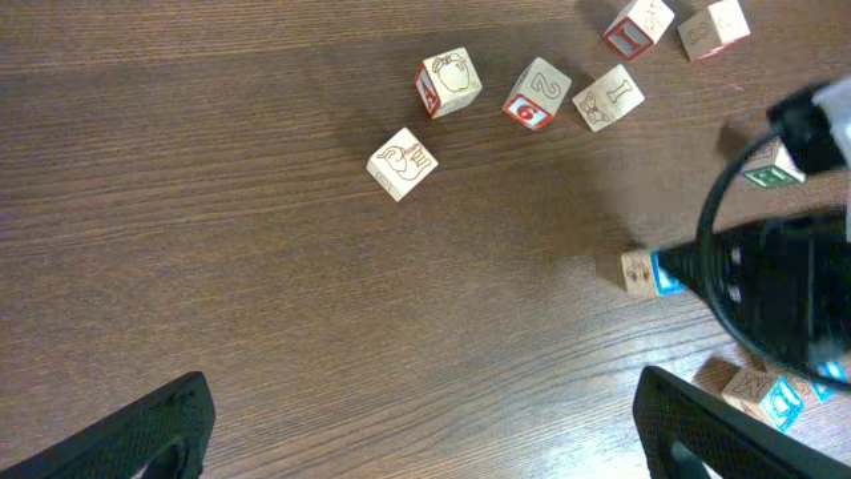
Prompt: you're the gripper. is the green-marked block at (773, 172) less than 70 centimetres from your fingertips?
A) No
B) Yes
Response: B) Yes

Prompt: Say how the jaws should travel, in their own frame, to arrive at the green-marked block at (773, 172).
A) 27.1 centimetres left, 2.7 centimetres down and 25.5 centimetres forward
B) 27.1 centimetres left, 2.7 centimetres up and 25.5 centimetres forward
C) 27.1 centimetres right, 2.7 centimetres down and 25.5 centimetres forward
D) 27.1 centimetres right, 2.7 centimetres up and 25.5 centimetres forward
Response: C) 27.1 centimetres right, 2.7 centimetres down and 25.5 centimetres forward

